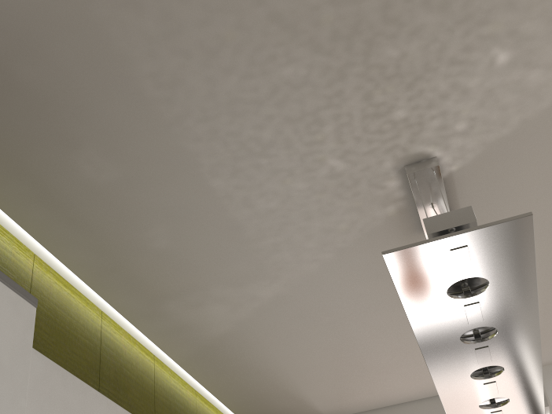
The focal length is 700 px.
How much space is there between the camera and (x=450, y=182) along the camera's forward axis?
2.53 metres

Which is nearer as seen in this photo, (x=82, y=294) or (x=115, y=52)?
(x=115, y=52)

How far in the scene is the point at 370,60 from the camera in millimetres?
2004

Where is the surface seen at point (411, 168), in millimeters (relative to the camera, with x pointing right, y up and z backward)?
(462, 132, -2405)

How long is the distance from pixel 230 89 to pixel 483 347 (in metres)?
1.04

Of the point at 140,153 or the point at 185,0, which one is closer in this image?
the point at 185,0

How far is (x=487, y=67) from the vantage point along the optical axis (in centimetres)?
209

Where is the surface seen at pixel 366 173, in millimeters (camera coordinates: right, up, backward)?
(311, 118, -2428)

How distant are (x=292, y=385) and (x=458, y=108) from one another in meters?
2.15

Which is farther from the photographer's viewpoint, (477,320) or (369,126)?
(369,126)

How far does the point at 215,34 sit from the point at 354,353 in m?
2.21

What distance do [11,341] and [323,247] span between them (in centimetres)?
145

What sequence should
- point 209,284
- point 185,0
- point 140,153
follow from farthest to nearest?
point 209,284
point 140,153
point 185,0

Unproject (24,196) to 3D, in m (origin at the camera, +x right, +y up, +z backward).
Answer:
(-0.84, 0.03, -2.30)

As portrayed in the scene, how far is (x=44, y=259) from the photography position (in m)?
2.69

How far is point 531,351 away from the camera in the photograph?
2094 mm

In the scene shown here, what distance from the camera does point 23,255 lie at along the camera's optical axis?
8.41 ft

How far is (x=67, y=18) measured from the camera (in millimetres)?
1753

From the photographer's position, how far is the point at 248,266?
111 inches

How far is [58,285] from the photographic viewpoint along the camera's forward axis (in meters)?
2.76

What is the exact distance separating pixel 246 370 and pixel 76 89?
2.11m

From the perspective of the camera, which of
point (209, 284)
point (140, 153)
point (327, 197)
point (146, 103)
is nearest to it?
point (146, 103)

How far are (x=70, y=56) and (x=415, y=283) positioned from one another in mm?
1081
